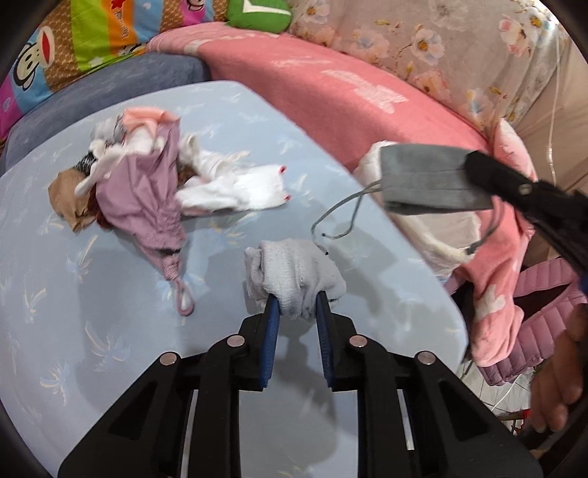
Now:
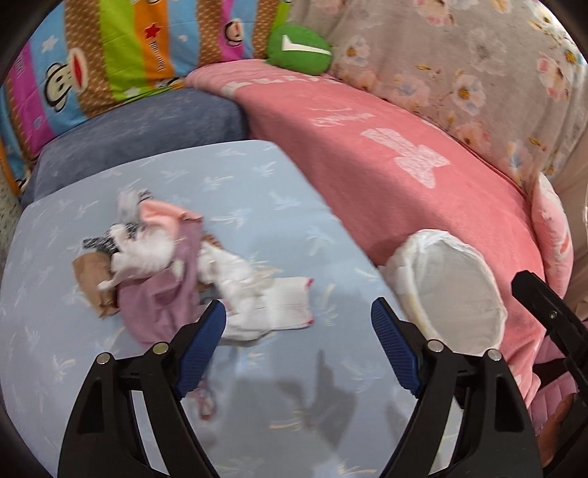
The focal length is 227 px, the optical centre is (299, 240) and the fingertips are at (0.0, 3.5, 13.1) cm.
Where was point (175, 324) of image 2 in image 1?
[155, 187]
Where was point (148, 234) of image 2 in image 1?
[127, 140]
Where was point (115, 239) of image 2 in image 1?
[94, 151]
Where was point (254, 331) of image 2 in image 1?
[232, 198]
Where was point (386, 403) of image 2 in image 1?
[378, 283]
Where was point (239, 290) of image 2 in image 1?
[216, 167]
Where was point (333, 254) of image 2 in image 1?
[302, 153]
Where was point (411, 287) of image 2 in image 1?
[380, 179]
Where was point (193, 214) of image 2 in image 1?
[172, 116]
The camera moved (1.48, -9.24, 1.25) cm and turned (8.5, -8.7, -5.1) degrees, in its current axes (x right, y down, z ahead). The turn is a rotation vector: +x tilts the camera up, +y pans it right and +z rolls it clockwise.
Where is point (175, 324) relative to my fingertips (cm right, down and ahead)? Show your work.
In image 1: (155, 187)
Lens distortion: too large to triangulate
Depth: about 14.9 cm
Right of the camera: about -9.7 cm
Down from the camera: about 6.6 cm
Offset = (right, down, depth) - fingertips = (-9.7, 6.6, 14.9) - (0.0, 3.5, 13.1) = (-9.7, 3.1, 1.8) cm
Between the fingers? no
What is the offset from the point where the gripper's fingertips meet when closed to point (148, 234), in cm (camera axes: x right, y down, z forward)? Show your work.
In image 1: (127, 140)
Lens distortion: too large to triangulate
Depth: about 20.0 cm
Right of the camera: about -15.9 cm
Down from the camera: about -0.6 cm
Offset = (right, down, depth) - fingertips = (-15.9, -0.6, 20.0) - (0.0, 3.5, 13.1) = (-15.9, -4.1, 6.9) cm
Between the fingers? no
